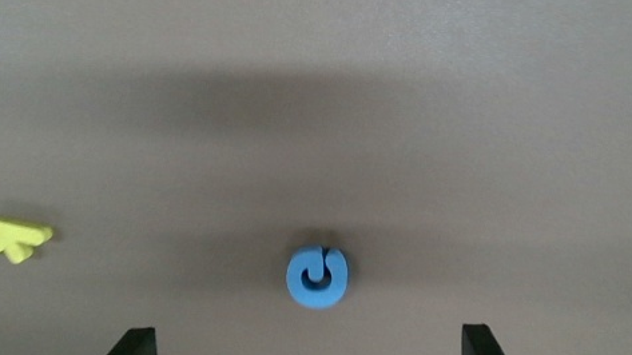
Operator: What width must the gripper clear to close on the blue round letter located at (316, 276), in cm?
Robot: Around 3.2 cm.
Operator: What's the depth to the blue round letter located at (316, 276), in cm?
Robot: Around 26.5 cm.
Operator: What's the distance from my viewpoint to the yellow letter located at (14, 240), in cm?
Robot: Around 26.6 cm.
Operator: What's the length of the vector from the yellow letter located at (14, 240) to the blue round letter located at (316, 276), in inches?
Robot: Around 6.2 in.
